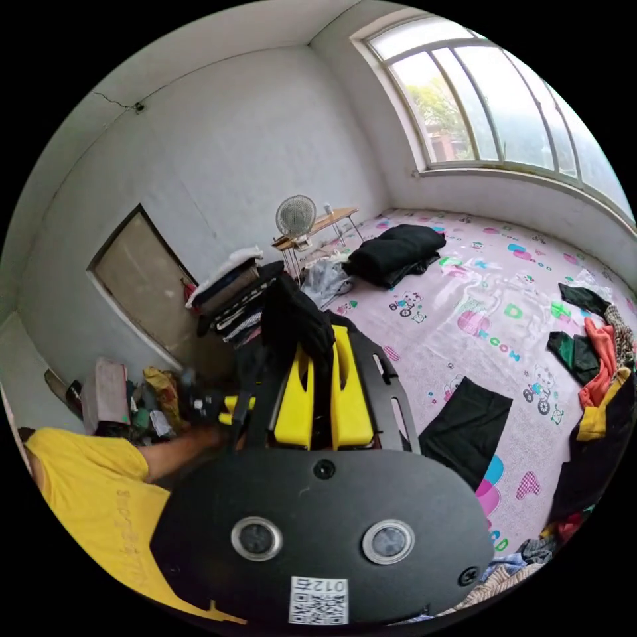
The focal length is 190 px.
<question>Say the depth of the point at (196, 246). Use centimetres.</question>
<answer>Roughly 143.2 cm</answer>
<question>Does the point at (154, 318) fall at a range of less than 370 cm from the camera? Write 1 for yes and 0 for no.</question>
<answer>1</answer>
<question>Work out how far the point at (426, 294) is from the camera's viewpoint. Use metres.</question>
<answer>Roughly 0.841 m</answer>
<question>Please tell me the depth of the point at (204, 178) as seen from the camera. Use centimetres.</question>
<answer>Roughly 116.8 cm</answer>
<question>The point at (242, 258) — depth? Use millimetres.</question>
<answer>Roughly 772 mm</answer>
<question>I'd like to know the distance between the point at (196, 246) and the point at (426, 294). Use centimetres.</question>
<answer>Roughly 186.7 cm</answer>
